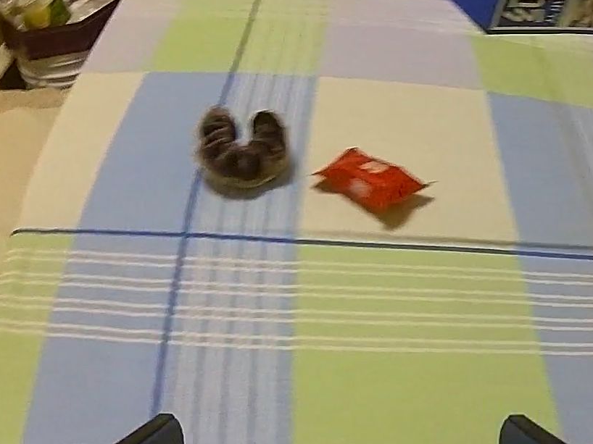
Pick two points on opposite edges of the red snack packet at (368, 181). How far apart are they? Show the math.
Physical size ≈ 5.5 cm
Opposite edges: (330, 162), (407, 201)
Apparent size = √((407 − 330)² + (201 − 162)²) = 86 px
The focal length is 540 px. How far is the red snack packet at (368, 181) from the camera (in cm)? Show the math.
Distance = focal length × physical size / apparent size = 540 × 5.5 / 86 = 34.5 cm
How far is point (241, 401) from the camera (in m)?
0.27
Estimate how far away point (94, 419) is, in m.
0.26
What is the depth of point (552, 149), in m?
0.41
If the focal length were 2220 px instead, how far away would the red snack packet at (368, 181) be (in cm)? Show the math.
Distance = focal length × physical size / apparent size = 2220 × 5.5 / 86 = 142.0 cm
